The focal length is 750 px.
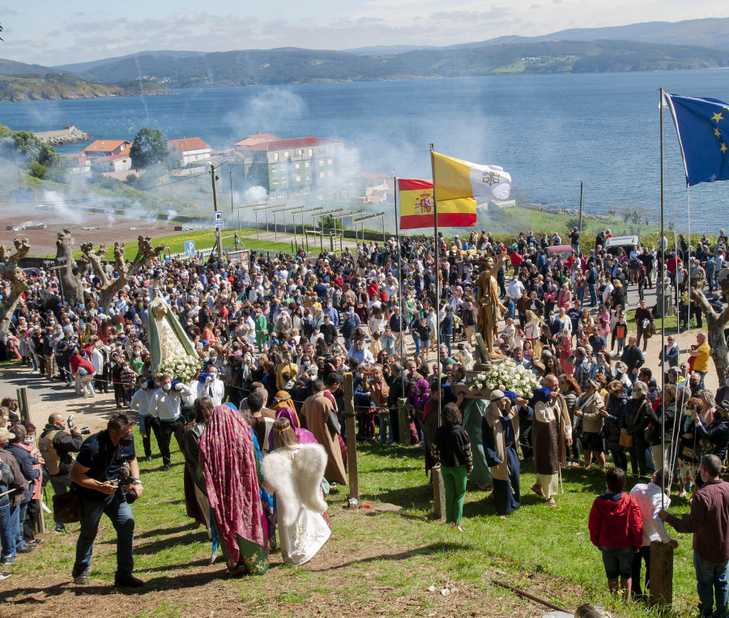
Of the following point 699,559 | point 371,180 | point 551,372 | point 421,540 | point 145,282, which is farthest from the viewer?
point 371,180

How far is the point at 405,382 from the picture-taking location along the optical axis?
39.2 feet

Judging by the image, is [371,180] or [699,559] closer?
[699,559]

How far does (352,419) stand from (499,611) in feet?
10.2

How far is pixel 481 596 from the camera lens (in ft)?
20.2

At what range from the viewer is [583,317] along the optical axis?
54.1 ft

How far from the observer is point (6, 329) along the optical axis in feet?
73.0

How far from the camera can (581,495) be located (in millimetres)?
9312

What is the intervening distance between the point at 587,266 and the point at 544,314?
12.9 feet

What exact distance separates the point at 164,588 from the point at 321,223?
36904mm

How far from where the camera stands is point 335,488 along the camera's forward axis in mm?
9484

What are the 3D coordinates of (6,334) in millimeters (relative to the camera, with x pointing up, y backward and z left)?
(-745, -21469, 10284)

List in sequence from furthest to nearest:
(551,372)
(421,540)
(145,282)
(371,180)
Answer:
(371,180) → (145,282) → (551,372) → (421,540)

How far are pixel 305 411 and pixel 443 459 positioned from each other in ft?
7.26

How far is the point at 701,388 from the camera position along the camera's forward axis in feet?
36.1

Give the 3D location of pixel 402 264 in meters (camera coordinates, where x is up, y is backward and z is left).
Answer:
(1.47, -24.62, -1.24)

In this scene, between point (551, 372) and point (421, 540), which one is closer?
point (421, 540)

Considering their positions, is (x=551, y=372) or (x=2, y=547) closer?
(x=2, y=547)

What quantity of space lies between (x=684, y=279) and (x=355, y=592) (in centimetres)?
1612

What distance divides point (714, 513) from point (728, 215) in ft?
203

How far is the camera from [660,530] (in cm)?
641

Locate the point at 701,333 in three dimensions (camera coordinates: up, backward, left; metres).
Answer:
(-0.46, -14.01, -6.31)

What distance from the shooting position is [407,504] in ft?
29.6
